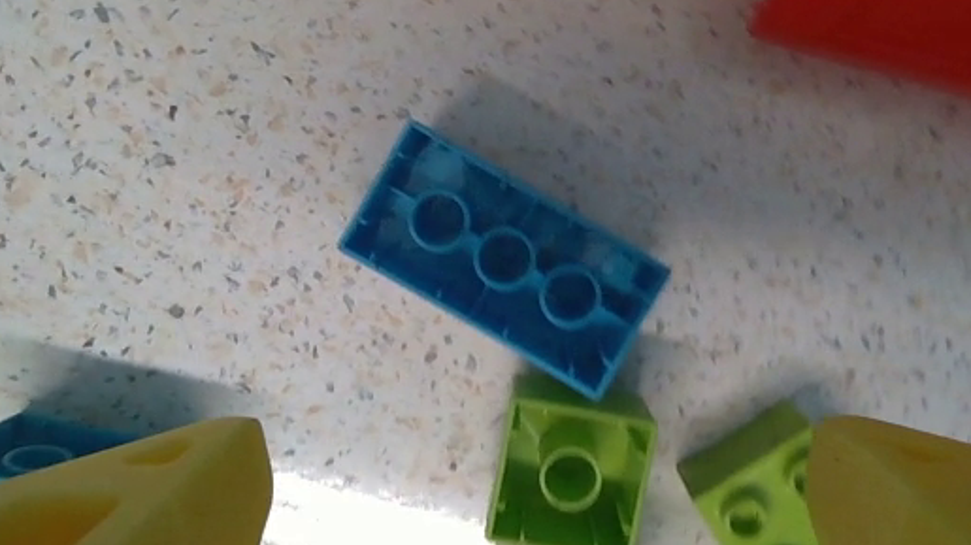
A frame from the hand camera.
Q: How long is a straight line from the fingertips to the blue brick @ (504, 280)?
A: 6.7 cm.
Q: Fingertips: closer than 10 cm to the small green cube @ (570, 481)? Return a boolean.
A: True
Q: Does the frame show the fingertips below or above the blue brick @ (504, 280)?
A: Below.
